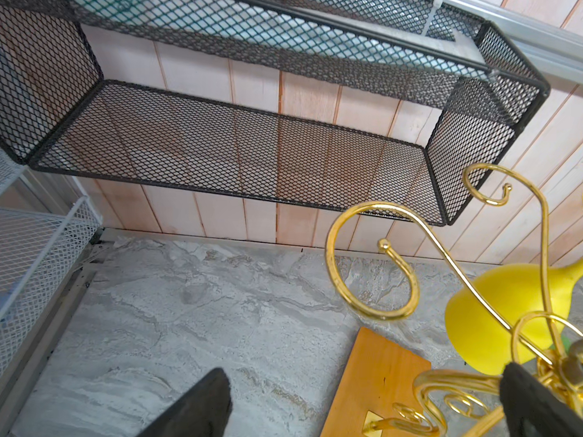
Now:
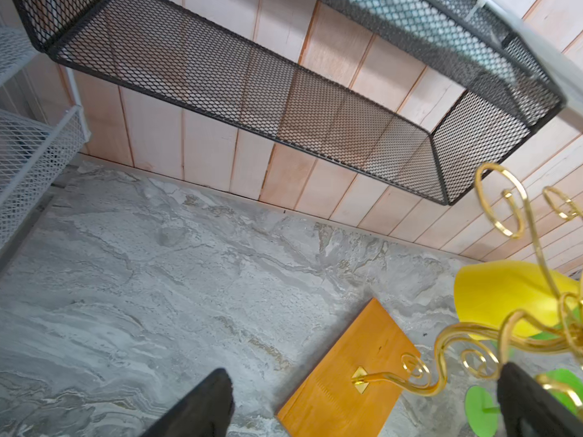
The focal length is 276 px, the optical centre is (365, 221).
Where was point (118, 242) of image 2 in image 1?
[148, 306]
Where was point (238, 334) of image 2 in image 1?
[261, 385]
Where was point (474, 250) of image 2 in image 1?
[516, 256]
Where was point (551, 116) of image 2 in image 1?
[535, 108]
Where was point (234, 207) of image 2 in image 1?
[252, 255]
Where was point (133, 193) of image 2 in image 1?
[160, 257]
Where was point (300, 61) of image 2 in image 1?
[280, 107]
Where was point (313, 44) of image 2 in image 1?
[288, 89]
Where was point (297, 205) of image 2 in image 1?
[313, 242]
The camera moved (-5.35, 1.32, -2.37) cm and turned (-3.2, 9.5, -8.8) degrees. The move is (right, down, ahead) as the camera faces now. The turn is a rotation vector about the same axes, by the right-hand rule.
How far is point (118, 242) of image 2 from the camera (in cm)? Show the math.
Same point in image 1: (148, 306)
Lens distortion: small
Without the rotation = (148, 306) rotated by (3.2, -9.5, 8.8) degrees = (54, 259)
Parallax in x = 54 - 118 = -64 px
Pixels from centre = 54 - 365 = -311 px
Depth = (focal length × move right - pixels from centre × move ahead) / parallax = (276 × (-5.35) - (-311) × (-2.37)) / (-64) = (-1476.6 - 737.07) / (-64) = -2213.67 / (-64) = 34.6 cm
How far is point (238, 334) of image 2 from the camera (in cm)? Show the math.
Same point in image 1: (261, 385)
Lens distortion: small, but non-square pixels can throw off triangulation
Depth by eye ≈ 36.3 cm
